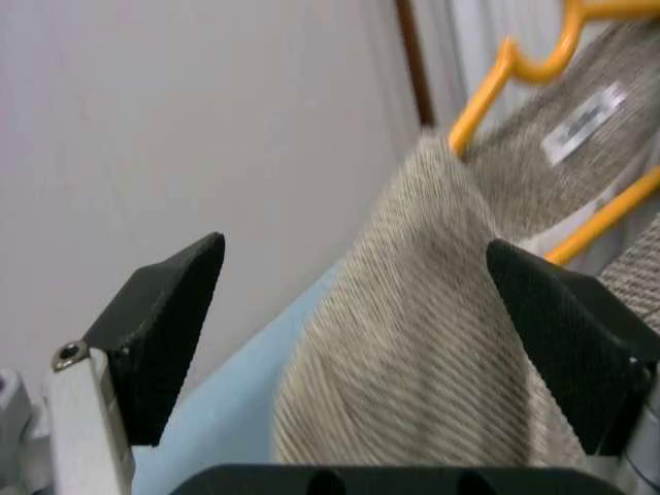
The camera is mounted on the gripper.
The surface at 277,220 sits 75 cm from the camera.
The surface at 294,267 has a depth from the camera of 78 cm.
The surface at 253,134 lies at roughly 71 cm from the camera.
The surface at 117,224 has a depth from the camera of 56 cm.
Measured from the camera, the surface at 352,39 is 87 cm away.
